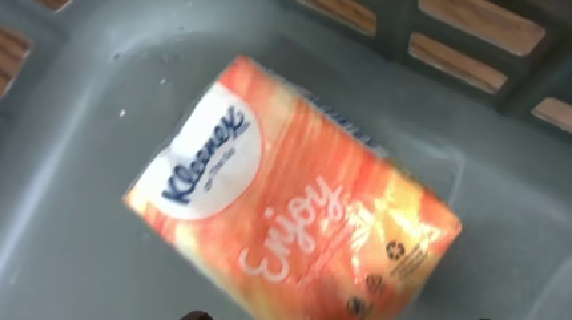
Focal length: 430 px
In camera coordinates, the orange Kleenex pack seen at [301, 221] has a depth of 107 millimetres.
Side to side, the width of the orange Kleenex pack seen at [301, 221] is about 51 millimetres.
The actual length of the orange Kleenex pack seen at [301, 221] is close to 74 millimetres.
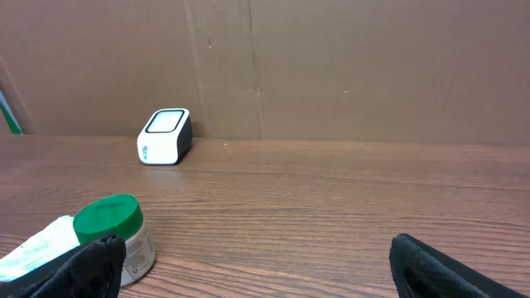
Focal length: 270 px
In camera coordinates, the green-lidded jar seen at [113, 215] has a depth of 286 millimetres.
Side to side, the width of the white barcode scanner seen at [164, 137] is about 111 millimetres.
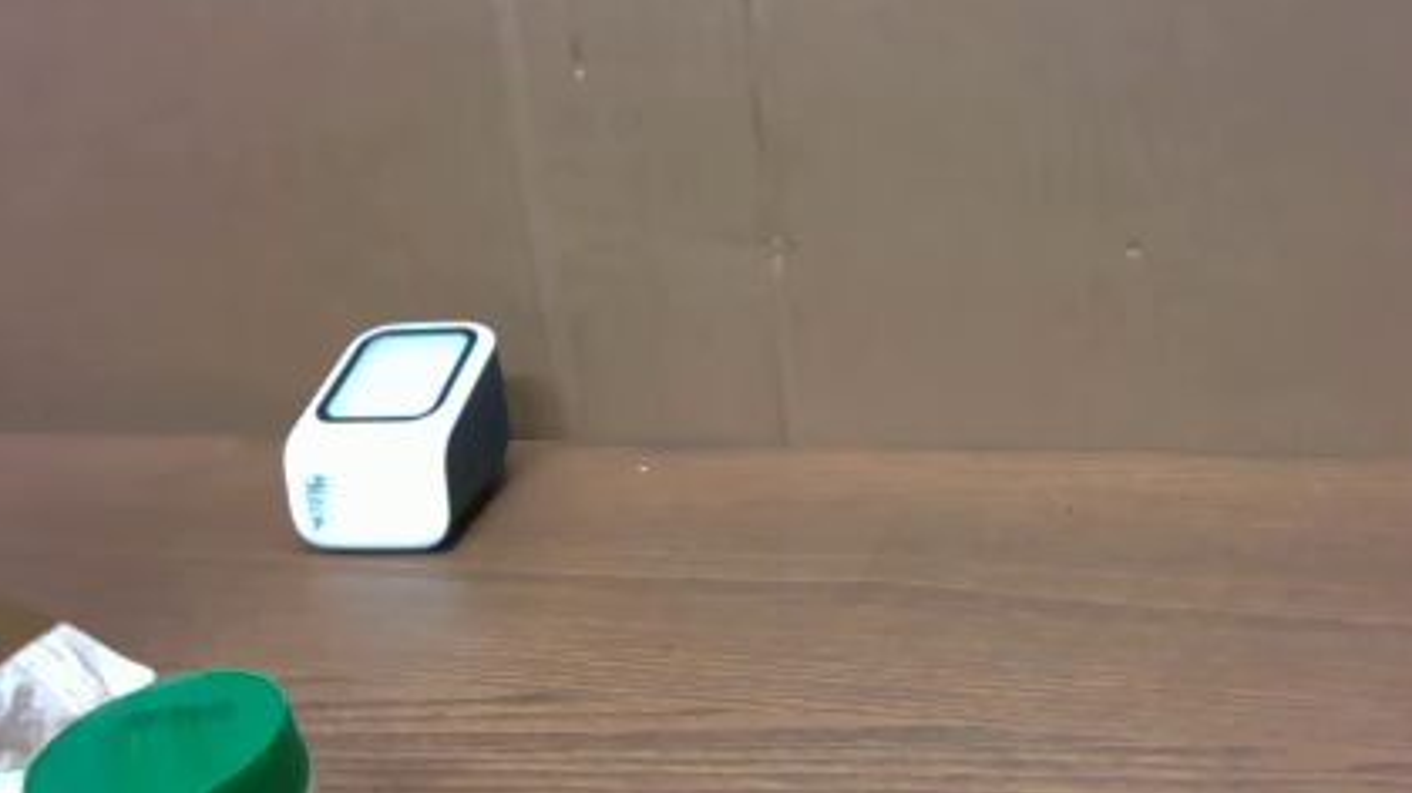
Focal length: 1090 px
In camera coordinates, the white barcode scanner seen at [395, 441] has a depth of 549 millimetres.
